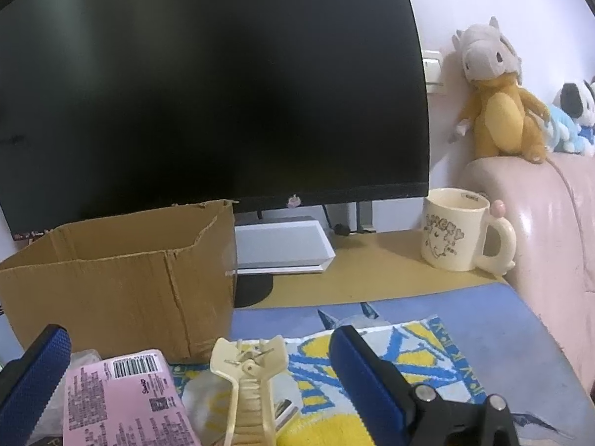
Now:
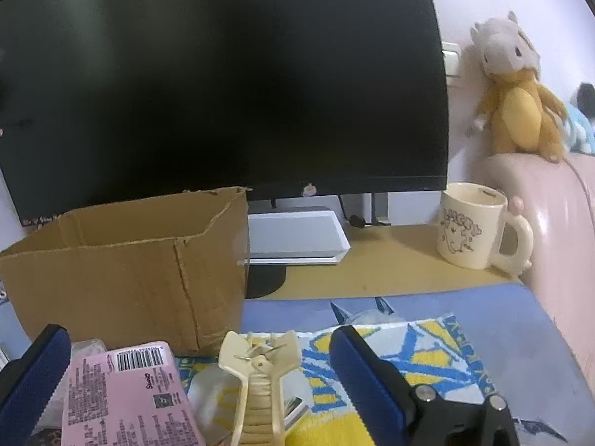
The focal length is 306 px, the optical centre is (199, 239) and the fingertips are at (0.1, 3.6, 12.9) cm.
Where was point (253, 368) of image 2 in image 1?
[243, 372]
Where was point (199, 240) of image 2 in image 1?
[188, 252]
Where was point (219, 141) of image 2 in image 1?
[206, 156]
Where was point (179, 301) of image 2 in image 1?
[170, 312]
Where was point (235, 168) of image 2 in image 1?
[221, 182]
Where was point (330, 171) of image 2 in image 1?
[314, 182]
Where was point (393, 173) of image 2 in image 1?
[376, 182]
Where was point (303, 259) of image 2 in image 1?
[290, 268]
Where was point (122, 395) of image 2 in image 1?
[119, 400]
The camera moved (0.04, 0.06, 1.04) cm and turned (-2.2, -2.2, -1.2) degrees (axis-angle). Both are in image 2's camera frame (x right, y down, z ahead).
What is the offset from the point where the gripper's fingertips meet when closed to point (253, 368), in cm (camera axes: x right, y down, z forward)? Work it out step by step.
Same point in image 1: (243, 372)
Lens distortion: small
Without the rotation = (243, 372) rotated by (2.2, 2.2, 1.2) degrees = (252, 360)
Parallax in y = 360 - 368 = -8 px, too small to triangulate
Estimated depth ≈ 14.6 cm
Right of the camera ≈ 2.8 cm
Down from the camera ≈ 6.7 cm
From the fingertips = (right, down, depth) - fingertips = (2.8, 6.7, 14.6) - (0.1, 3.6, 12.9) = (2.7, 3.1, 1.7) cm
Would closing now pinch that exact spot? no
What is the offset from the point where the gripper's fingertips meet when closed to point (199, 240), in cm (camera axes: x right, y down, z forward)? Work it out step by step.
Same point in image 1: (188, 252)
Lens distortion: small
Without the rotation = (188, 252) rotated by (2.2, 2.2, 1.2) degrees = (200, 240)
Parallax in x = 200 - 199 = 1 px, too small to triangulate
Estimated depth ≈ 19.0 cm
Right of the camera = (x - centre x) · depth / focal length = (199 - 199) · 19.0 / 306 = 0.0 cm
Down from the camera = (y - centre y) · depth / focal length = (240 - 239) · 19.0 / 306 = 0.1 cm
From the fingertips = (right, down, depth) - fingertips = (0.0, 0.1, 19.0) - (0.1, 3.6, 12.9) = (-0.1, -3.5, 6.1) cm
Would closing now pinch that exact spot? no
